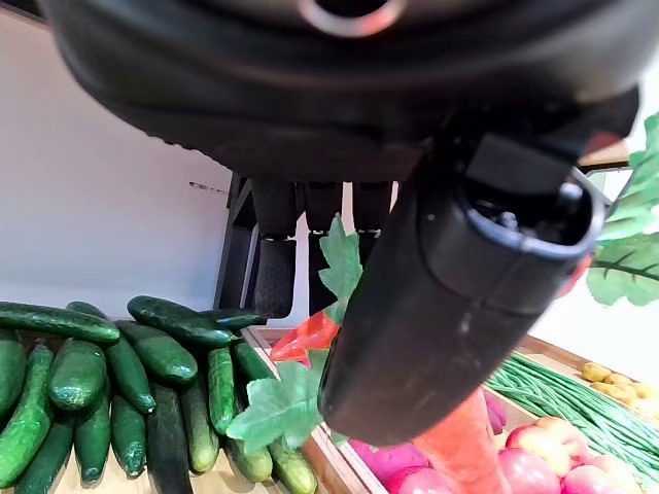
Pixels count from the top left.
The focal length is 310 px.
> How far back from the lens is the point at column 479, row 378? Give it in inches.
~2.5 in
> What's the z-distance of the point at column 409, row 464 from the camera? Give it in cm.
~30.6 cm
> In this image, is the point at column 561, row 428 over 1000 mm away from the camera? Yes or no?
no
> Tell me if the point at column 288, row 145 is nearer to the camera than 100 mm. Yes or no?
yes
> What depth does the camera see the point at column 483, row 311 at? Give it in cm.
~5.5 cm
